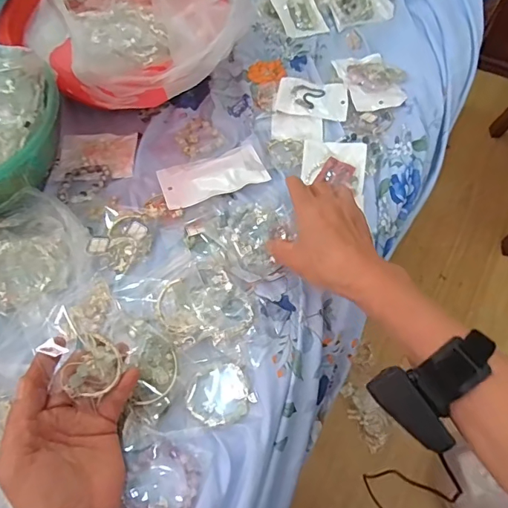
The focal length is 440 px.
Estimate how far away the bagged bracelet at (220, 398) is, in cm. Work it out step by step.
Endpoints: (185, 398), (257, 398)
Actual size ~ 6.5 cm
Size in the image = 257 - 185 = 72 px
Depth = focal length * actual size / size in the image = 440 * 6.5 / 72 = 39.7 cm
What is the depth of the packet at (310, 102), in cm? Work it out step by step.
Endpoints: (276, 93), (348, 104)
Actual size ~ 10.0 cm
Size in the image = sqrt((348 - 276)**2 + (104 - 93)**2) = 73 px
Depth = focal length * actual size / size in the image = 440 * 10.0 / 73 = 60.3 cm
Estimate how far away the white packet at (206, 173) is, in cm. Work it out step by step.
Endpoints: (162, 192), (262, 162)
Actual size ~ 12.9 cm
Size in the image = sqrt((262 - 162)**2 + (192 - 162)**2) = 104 px
Depth = focal length * actual size / size in the image = 440 * 12.9 / 104 = 54.6 cm
